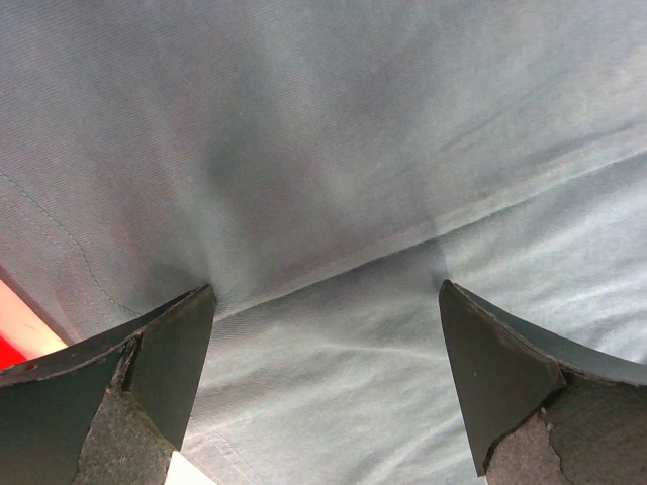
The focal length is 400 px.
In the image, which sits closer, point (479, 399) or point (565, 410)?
point (565, 410)

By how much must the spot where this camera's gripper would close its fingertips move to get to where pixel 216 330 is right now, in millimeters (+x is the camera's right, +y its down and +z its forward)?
(-47, 19, 21)

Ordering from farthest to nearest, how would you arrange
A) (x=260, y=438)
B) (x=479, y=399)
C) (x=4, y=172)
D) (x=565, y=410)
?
(x=260, y=438) → (x=4, y=172) → (x=479, y=399) → (x=565, y=410)

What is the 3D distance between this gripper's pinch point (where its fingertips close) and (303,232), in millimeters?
24

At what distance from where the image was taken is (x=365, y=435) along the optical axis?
21.3cm

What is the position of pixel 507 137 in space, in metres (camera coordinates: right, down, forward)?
(0.058, -0.034, 0.127)

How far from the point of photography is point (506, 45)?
113 mm

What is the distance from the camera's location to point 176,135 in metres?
0.125

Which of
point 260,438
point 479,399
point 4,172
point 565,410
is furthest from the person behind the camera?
point 260,438

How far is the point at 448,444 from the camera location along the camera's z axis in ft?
0.715

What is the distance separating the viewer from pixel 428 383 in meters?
0.191

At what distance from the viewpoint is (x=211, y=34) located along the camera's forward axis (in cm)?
11.0

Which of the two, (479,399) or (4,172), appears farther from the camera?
(4,172)

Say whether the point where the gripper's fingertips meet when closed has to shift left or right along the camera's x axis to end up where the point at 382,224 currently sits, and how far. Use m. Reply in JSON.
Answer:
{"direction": "right", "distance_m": 0.021}

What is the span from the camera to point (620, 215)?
0.143m

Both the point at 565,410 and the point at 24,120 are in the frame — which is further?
the point at 24,120

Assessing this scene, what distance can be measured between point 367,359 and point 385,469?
9.5 centimetres

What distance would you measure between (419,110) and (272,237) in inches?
2.63

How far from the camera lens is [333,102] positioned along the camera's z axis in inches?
4.75

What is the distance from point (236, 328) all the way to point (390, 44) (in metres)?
0.124

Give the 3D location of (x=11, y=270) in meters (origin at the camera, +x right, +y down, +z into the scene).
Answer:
(-0.123, 0.010, 0.152)

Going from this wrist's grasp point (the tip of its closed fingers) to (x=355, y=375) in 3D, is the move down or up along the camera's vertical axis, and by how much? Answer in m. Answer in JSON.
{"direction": "down", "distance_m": 0.044}

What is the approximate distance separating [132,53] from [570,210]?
0.500 ft

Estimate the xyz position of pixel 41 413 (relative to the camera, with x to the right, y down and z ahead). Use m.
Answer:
(-0.045, 0.026, 0.061)

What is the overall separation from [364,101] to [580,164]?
3.02 inches

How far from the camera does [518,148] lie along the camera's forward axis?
0.129 m

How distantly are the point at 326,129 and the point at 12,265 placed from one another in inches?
5.17
